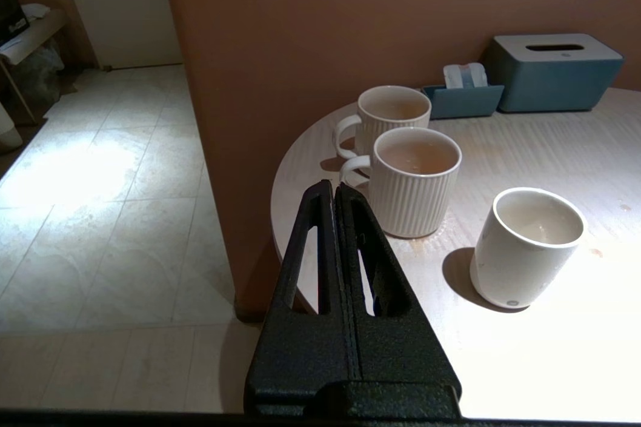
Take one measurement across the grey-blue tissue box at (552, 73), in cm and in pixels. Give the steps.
Physical span ≈ 13.2 cm
Edges: (551, 35), (553, 110)
Span in pixels = sqrt((553 - 551)^2 + (110 - 35)^2) = 75 px
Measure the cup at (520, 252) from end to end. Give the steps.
Physical span ≈ 11.7 cm
Edges: (495, 304), (550, 193)
Span in pixels = sqrt((550 - 495)^2 + (304 - 193)^2) = 124 px
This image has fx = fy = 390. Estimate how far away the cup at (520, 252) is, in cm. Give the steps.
Depth = focal length * physical span / span in pixels = 390 * 11.7 / 124 = 36.8 cm
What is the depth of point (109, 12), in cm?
235.4
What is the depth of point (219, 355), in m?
1.137
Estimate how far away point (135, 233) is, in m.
1.490
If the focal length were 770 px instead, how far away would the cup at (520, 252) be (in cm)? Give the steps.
Depth = focal length * physical span / span in pixels = 770 * 11.7 / 124 = 72.7 cm
